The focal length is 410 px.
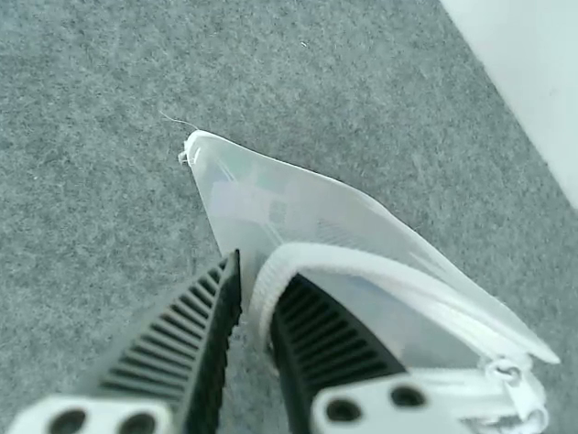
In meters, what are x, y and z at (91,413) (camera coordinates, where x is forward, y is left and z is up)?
(0.070, 0.033, -0.033)

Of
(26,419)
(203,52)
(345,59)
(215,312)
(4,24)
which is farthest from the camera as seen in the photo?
(345,59)

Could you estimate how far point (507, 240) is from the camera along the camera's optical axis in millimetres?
435

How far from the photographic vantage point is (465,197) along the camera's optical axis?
41.9cm

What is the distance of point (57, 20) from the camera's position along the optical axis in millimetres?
279

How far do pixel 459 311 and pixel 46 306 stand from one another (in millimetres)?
244

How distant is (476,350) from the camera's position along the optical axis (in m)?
0.141

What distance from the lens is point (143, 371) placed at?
0.270ft

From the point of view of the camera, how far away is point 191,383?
0.266 ft

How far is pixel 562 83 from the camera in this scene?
0.383 metres

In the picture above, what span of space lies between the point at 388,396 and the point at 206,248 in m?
0.244

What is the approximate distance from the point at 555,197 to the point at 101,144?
470mm

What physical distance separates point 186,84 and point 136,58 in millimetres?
38

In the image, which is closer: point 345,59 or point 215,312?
point 215,312

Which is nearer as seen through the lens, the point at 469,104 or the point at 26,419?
the point at 26,419

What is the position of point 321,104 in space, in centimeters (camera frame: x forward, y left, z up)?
(36.0, -2.9, 9.8)

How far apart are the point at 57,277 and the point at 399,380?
253 mm

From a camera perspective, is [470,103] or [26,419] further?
[470,103]

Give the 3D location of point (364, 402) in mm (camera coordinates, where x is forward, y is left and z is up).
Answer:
(74, -13, -33)

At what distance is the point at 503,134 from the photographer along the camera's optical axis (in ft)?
1.459

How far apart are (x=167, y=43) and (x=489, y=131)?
0.330m

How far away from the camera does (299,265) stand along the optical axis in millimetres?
115

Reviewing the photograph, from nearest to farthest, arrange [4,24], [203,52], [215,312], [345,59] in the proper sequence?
[215,312]
[4,24]
[203,52]
[345,59]
